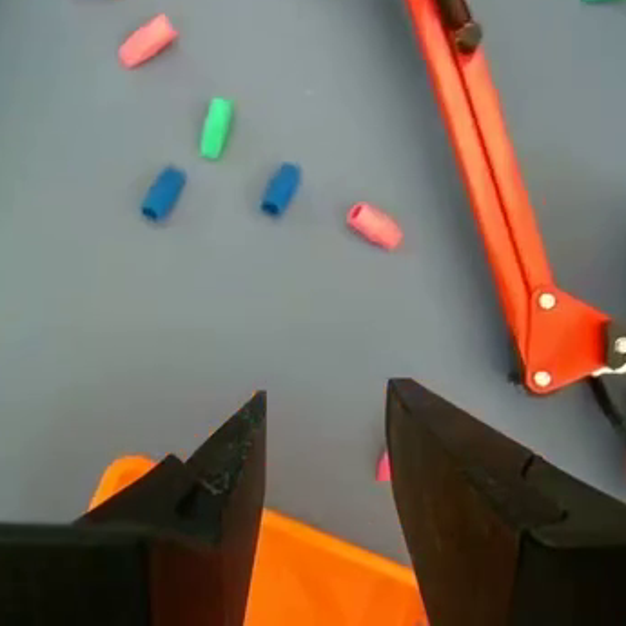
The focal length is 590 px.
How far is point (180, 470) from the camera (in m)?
0.069
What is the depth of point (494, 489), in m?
0.066
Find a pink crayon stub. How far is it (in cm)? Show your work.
Location: (153, 37)
Opposite edges: (121, 59), (171, 26)
Apparent size = √((171 - 121)² + (59 - 26)²) = 60 px
Physical size ≈ 2.5 cm
Depth = focal length · physical size / apparent size = 590 · 2.5 / 60 = 24.6 cm
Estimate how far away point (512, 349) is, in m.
0.264
